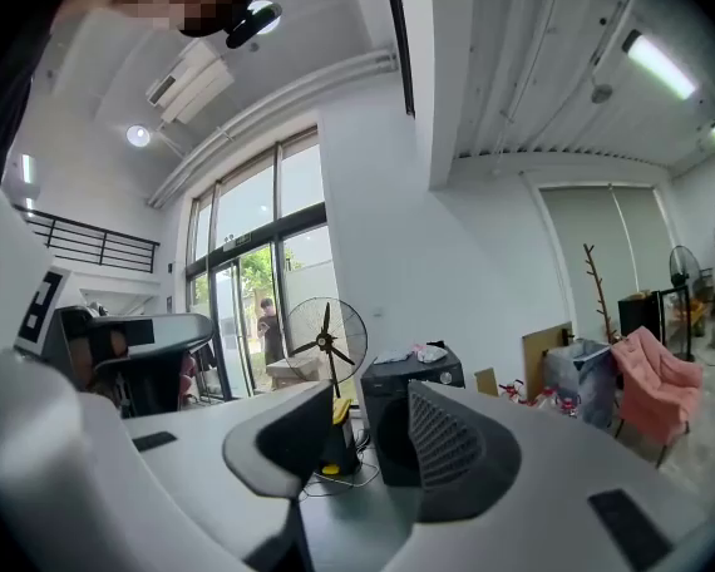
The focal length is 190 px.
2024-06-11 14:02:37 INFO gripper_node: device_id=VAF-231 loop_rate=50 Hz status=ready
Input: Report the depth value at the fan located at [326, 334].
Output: Approx. 186 centimeters.
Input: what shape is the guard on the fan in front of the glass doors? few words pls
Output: Round, like a disc
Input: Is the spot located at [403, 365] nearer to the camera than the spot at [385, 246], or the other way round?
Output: The spot located at [403, 365].
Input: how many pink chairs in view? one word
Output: One
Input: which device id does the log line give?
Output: The device id in the log is VAF-231.
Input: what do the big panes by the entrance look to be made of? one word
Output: Glass
